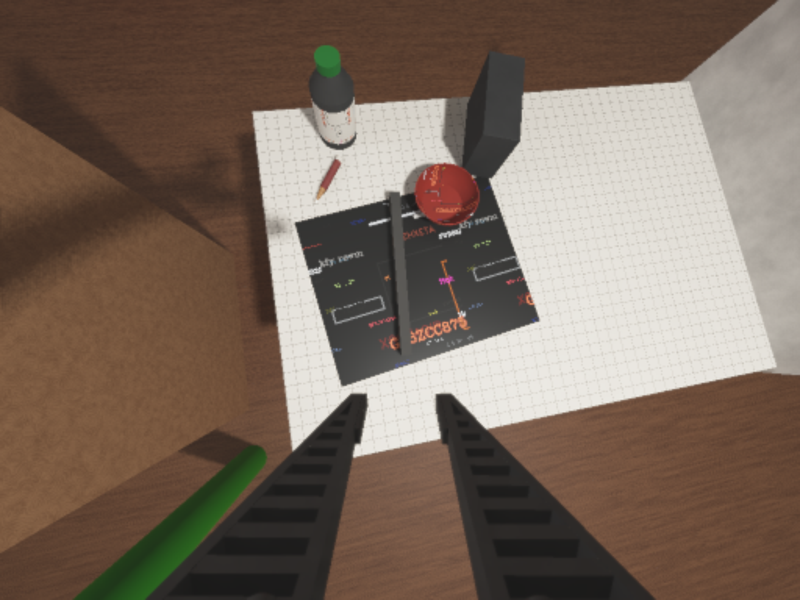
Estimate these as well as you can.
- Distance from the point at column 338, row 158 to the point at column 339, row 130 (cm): 4.1
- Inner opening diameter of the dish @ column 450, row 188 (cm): 9.6
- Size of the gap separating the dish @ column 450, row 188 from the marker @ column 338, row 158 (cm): 12.5
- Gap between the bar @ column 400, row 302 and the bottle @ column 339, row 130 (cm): 10.6
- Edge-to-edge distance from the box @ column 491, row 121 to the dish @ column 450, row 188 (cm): 1.5
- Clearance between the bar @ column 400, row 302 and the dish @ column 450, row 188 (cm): 2.3
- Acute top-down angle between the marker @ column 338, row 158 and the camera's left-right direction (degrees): 65
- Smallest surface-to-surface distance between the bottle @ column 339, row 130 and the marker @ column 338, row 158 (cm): 1.4
